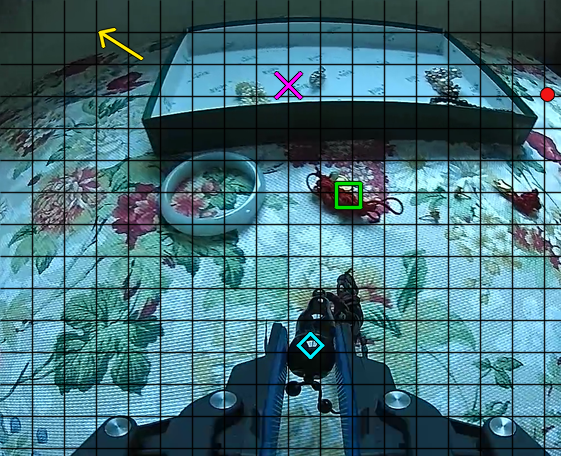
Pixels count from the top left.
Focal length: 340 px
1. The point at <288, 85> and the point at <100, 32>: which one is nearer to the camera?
The point at <288, 85>.
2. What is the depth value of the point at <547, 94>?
352 millimetres.
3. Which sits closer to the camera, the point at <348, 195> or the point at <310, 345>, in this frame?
The point at <310, 345>.
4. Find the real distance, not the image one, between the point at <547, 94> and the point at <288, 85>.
374 millimetres.
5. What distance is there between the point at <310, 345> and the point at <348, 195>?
119 millimetres.
